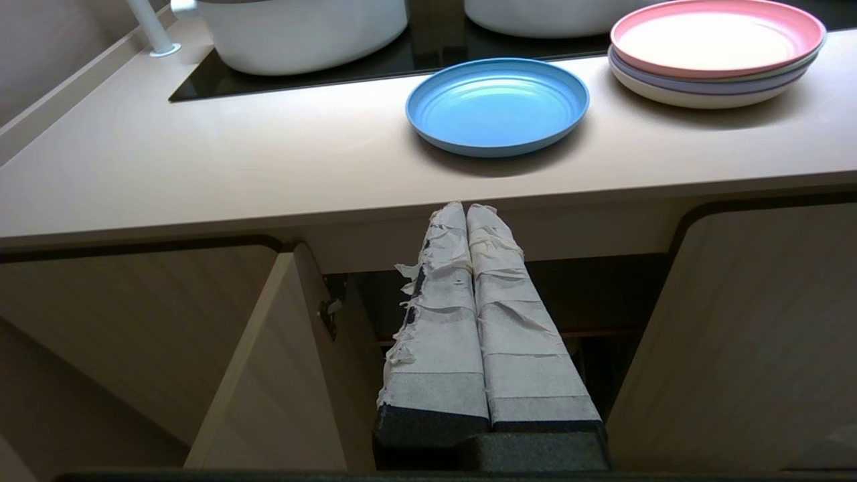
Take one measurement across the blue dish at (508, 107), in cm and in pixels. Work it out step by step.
Actual size ≈ 19.5 cm
Edges: (406, 107), (587, 107)
Size in pixels = 587 - 406 = 181 px
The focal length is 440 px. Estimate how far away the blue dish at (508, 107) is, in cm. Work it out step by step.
Distance from the camera = focal length * actual size / size in pixels = 440 * 19.5 / 181 = 47.4 cm
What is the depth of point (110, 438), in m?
0.77
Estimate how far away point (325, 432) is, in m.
0.50
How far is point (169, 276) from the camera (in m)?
0.48
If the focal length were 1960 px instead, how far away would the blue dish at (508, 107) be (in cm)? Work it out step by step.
Distance from the camera = focal length * actual size / size in pixels = 1960 * 19.5 / 181 = 211.2 cm
